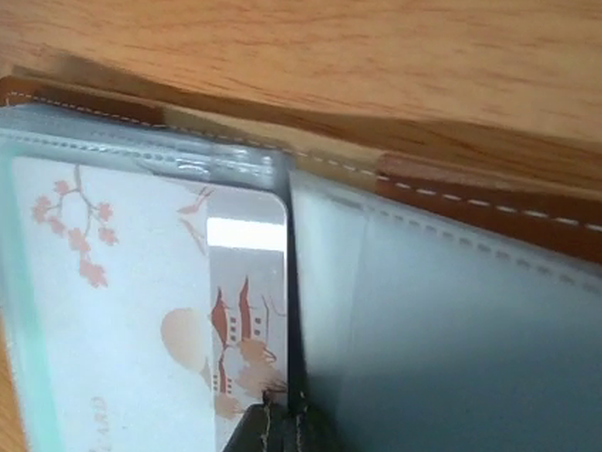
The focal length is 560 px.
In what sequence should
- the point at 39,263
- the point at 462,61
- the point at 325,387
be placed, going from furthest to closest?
the point at 39,263 → the point at 325,387 → the point at 462,61

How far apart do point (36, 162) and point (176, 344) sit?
4.1 centimetres

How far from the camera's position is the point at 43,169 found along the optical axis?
3.88 inches

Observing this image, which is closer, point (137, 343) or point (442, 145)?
point (442, 145)

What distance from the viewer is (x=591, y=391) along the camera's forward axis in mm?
63

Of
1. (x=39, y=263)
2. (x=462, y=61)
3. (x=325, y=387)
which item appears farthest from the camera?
(x=39, y=263)

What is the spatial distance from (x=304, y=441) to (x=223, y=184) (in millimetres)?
38

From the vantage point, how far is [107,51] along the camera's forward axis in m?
0.104

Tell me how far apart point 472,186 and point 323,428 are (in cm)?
3.9

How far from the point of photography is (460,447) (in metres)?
0.075

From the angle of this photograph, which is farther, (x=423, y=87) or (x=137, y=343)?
(x=137, y=343)

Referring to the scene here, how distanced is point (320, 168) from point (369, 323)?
0.023 metres

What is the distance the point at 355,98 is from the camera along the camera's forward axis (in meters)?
0.075

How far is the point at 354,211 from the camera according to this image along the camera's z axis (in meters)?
0.075

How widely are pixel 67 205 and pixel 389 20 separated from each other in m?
0.064

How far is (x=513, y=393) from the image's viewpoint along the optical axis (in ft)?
0.224

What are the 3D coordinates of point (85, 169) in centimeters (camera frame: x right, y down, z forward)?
(-3.7, -1.0, 9.4)

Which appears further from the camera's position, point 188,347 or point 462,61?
point 188,347

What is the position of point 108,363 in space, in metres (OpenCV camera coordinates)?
(-0.038, 0.027, 0.107)

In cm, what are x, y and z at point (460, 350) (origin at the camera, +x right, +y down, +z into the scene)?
(2.0, 1.6, 7.1)

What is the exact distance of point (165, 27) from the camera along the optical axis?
9.3 cm

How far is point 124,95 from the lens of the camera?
104mm
